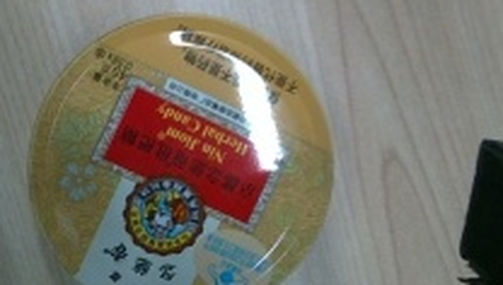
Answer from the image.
proximity winner the surface at <487, 42> vs the surface at <112, 194>:
The surface at <112, 194>
depth to the candy tin at <182, 165>:
4.5 inches
line length the surface at <487, 42> to the candy tin at <182, 165>:
4.1 inches
the surface at <458, 68> distance from lens:
6.4 inches
the surface at <458, 68> / the surface at <112, 194> distance:
4.2 inches
measured depth of the surface at <177, 73>:
4.4 inches
